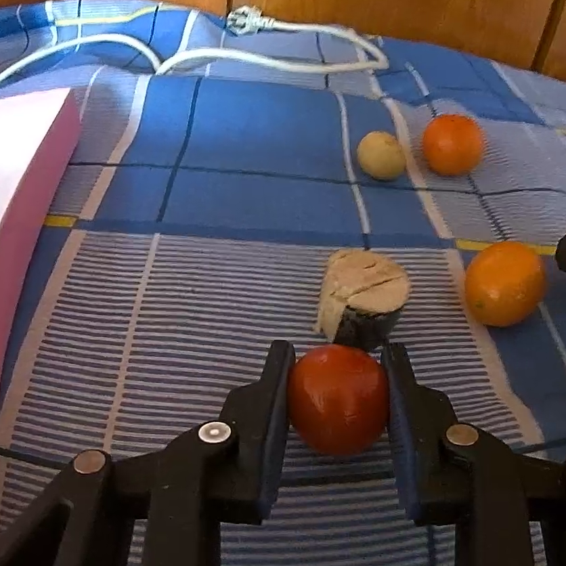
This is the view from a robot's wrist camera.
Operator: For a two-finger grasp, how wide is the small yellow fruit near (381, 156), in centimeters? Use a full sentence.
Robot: The small yellow fruit near (381, 156) has a width of 2.6 cm.
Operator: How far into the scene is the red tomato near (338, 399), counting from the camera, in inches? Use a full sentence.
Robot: The camera sees the red tomato near (338, 399) at a depth of 3.8 in.
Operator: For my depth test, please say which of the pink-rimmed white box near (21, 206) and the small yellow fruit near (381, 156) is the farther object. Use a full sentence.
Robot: Between the pink-rimmed white box near (21, 206) and the small yellow fruit near (381, 156), the more distant from the lens is the small yellow fruit.
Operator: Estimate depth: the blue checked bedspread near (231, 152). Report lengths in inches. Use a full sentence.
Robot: Along the camera's viewing axis, the blue checked bedspread near (231, 152) is 8.9 in out.
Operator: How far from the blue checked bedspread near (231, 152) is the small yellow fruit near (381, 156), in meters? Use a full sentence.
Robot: distance from the small yellow fruit near (381, 156) to the blue checked bedspread near (231, 152) is roughly 0.084 m
